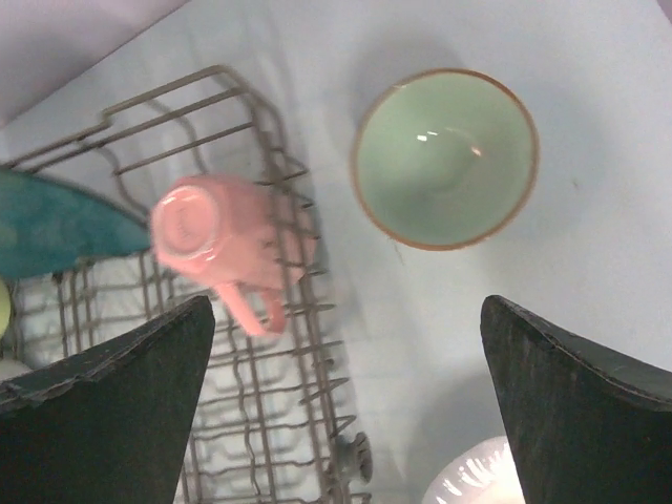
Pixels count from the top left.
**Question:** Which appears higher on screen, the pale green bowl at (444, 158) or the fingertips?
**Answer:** The pale green bowl at (444, 158).

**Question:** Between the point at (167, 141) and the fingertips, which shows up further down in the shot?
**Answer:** The fingertips.

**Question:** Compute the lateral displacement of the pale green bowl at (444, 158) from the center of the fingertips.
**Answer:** 7.4 cm right.

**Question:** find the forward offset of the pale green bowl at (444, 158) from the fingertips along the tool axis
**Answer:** 18.9 cm.

